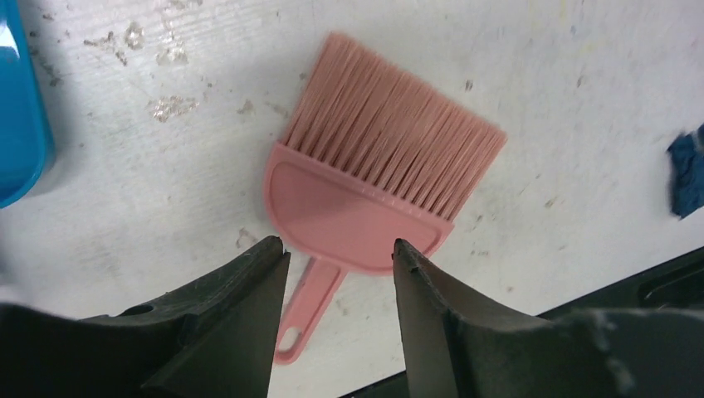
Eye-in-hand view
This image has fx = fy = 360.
Input: How far does the arm still need to advance before the fingertips are even with the blue dustpan?
Output: 4.3 cm
Input: How far left or right of the fingertips is the pink plastic brush?
Output: 2.4 cm to the right
Input: What's the approach distance from the fingertips to the pink plastic brush?
Output: 7.2 cm
Input: lateral offset of the blue dustpan from the gripper fingers?
Output: 14.2 cm to the left
